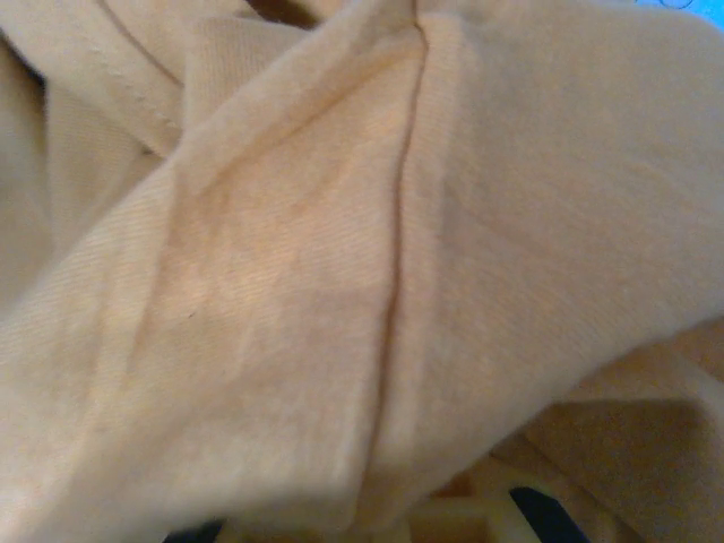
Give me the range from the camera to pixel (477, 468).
69 millimetres.
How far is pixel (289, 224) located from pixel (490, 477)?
53 millimetres.
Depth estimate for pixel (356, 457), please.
64 millimetres.
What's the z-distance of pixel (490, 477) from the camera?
66 millimetres.
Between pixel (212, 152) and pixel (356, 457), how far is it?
59 millimetres.
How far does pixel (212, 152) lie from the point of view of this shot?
81 millimetres.
